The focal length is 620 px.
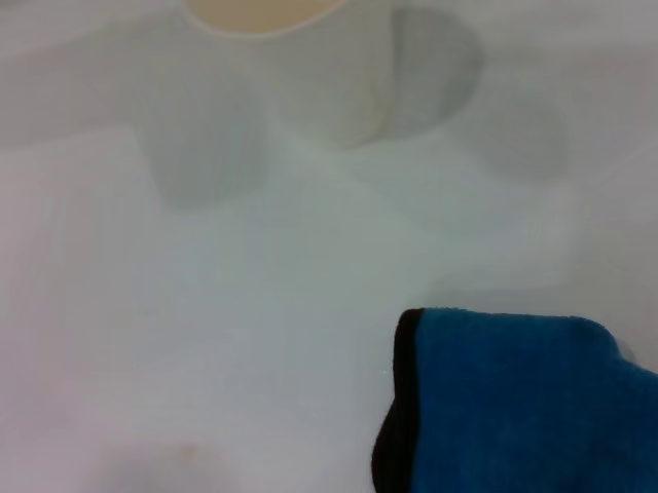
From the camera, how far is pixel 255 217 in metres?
0.28

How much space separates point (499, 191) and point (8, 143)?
9.99 inches

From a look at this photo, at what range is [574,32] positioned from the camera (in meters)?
0.27

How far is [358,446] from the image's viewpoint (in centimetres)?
22.5

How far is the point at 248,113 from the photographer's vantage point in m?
0.30

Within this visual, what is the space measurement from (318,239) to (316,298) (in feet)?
0.09

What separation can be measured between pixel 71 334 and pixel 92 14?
189mm

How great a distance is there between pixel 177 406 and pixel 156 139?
0.13m

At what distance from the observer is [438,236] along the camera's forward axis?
0.25m

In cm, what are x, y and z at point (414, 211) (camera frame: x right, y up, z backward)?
(3.3, 1.5, -25.7)

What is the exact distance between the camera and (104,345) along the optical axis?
0.27m

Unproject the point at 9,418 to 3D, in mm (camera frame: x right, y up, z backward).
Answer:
(-138, -72, -267)

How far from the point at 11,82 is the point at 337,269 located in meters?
0.23

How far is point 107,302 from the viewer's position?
0.28 meters

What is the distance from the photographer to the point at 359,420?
0.751ft

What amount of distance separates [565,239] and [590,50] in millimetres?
88

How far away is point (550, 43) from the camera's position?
272mm

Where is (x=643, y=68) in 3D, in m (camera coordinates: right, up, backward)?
(0.125, 0.073, -0.256)
